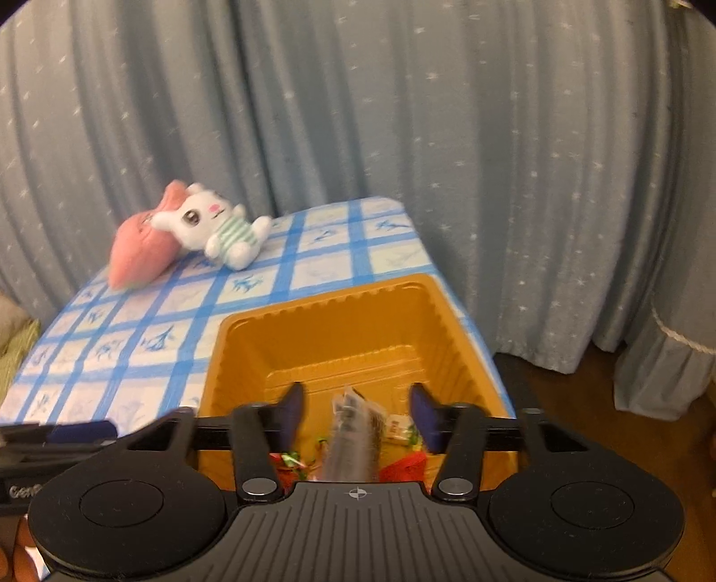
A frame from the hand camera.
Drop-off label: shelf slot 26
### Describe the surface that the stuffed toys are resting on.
They are resting on a surface covered with a blue and white checked cloth.

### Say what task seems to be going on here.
The gripper seems to be picking up or putting down an item among the things in front of it.

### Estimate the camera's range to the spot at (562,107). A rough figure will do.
610mm

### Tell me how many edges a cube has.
A cube has 12 edges.

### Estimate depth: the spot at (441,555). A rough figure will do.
40mm

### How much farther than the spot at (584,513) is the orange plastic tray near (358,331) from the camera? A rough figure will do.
286mm

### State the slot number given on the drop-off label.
The slot number is 26.

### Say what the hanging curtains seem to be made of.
The curtains seem to be made of fabric.

